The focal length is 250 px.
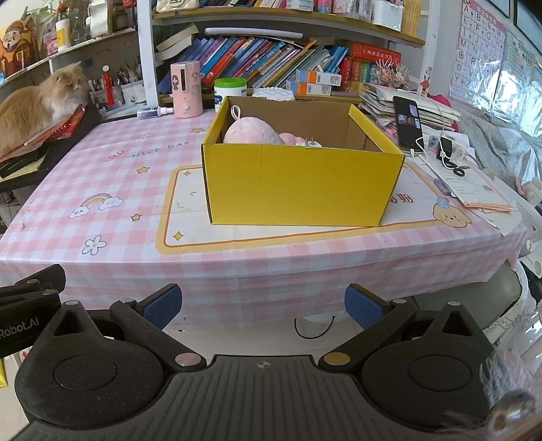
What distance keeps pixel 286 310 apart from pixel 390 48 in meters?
1.125

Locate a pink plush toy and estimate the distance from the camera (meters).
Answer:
[252, 134], 0.289 meters

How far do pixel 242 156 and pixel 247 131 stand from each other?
0.047 metres

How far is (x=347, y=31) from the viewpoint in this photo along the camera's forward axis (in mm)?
721

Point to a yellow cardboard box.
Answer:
[301, 183]

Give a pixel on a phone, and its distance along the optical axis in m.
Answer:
[408,122], 0.534 m

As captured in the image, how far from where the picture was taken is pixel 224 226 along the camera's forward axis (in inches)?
13.11

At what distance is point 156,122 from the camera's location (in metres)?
0.630

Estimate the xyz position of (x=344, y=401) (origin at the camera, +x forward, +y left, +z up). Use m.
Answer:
(0.043, -0.018, -0.038)

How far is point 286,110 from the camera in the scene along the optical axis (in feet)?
1.387

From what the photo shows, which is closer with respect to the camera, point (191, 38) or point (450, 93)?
point (191, 38)

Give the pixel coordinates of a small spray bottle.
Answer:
(154, 111)

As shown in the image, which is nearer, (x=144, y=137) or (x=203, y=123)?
(x=144, y=137)

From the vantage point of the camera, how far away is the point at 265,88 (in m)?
0.707

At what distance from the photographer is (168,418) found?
3.7 centimetres

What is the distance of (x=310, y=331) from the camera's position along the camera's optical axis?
3.079 feet

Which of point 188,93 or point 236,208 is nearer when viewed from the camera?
point 236,208

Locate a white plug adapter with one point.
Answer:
[310,144]

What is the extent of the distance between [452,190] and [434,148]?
17.9 cm

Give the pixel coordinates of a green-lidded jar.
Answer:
(230, 93)

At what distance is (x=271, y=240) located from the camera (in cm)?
31.8

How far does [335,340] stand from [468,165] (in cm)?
79.4

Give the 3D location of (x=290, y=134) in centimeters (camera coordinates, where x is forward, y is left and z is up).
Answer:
(43.4, -5.3, 16.4)
